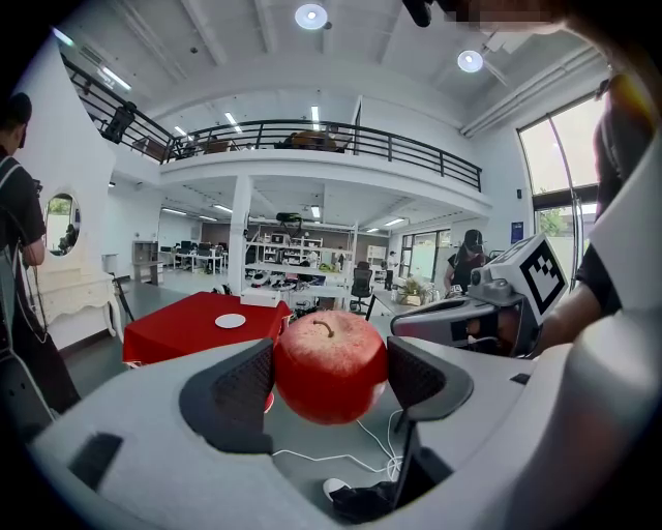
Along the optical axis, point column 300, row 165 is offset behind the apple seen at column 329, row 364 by two hundred thirty-nine centimetres.
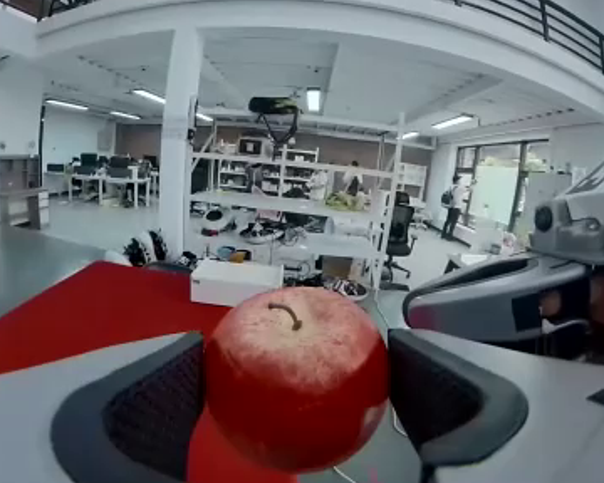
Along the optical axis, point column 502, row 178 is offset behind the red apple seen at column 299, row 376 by four hundred sixty centimetres.
